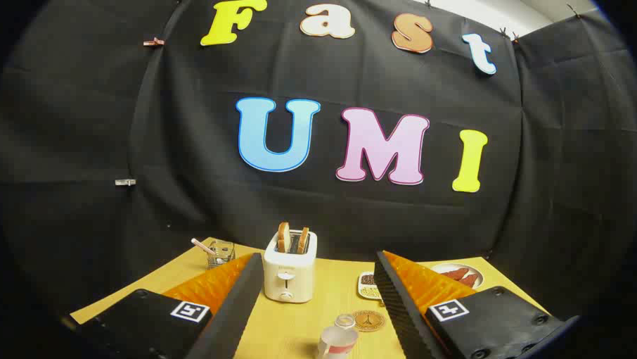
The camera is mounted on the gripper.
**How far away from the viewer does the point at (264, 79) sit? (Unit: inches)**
31.7 in.

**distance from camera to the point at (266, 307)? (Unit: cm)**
49.4 cm.

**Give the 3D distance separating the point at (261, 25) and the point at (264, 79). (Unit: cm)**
32.6 cm.

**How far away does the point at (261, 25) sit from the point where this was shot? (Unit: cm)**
77.3 cm.

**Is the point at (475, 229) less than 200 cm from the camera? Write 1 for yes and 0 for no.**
1

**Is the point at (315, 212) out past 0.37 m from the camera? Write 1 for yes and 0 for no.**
1

